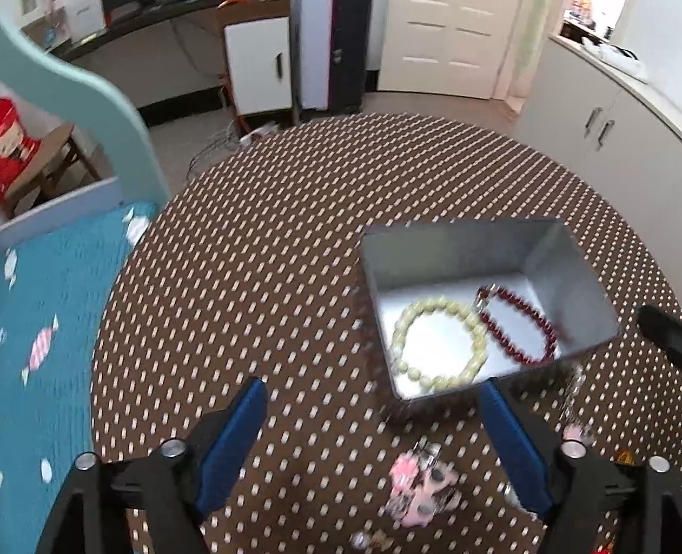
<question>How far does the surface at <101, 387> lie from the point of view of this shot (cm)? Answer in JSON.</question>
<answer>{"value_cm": 18.7}</answer>
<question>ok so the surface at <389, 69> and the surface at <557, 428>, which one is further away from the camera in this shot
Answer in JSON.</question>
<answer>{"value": "surface at <389, 69>"}</answer>
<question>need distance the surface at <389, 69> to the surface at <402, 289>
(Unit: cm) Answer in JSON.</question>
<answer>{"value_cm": 203.6}</answer>
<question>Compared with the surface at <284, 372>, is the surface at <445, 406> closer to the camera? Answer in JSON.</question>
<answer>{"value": true}</answer>
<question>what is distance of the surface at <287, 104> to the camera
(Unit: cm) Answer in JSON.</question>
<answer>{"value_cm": 140.3}</answer>
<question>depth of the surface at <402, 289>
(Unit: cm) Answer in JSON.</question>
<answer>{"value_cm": 23.0}</answer>
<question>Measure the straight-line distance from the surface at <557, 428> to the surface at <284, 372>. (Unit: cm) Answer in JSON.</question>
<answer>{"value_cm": 18.7}</answer>
